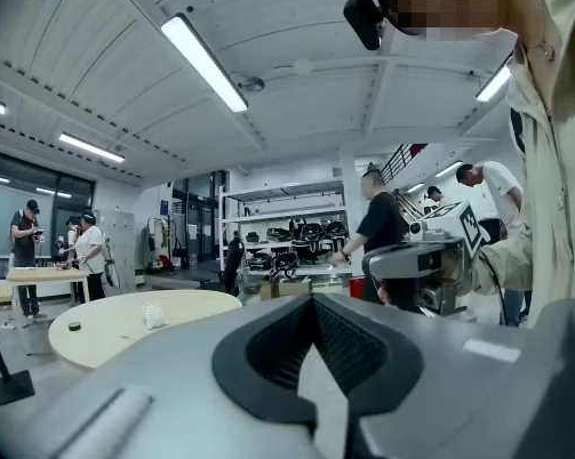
How much is the distance from the point at <377, 64> to the point at <274, 137>?
(A) 2.10 m
(B) 3.50 m
(C) 0.75 m
(D) 1.26 m
A
Find which of the point at <215, 230> and the point at <349, 200> lies farther from the camera.
(A) the point at <349, 200>
(B) the point at <215, 230>
B
Would you say the point at <205, 196> sits under 10 m away from the camera?
(A) No
(B) Yes
B
